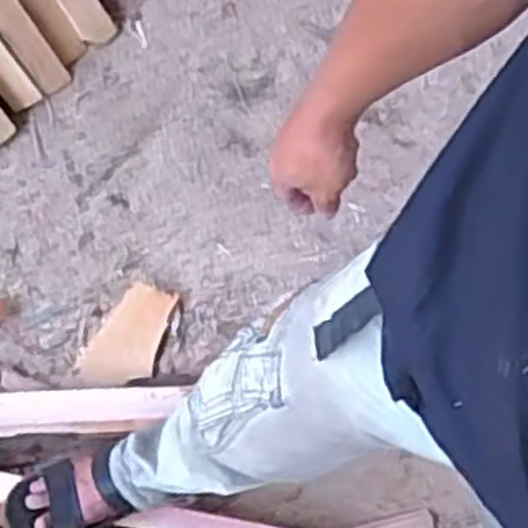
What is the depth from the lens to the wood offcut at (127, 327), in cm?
138.4
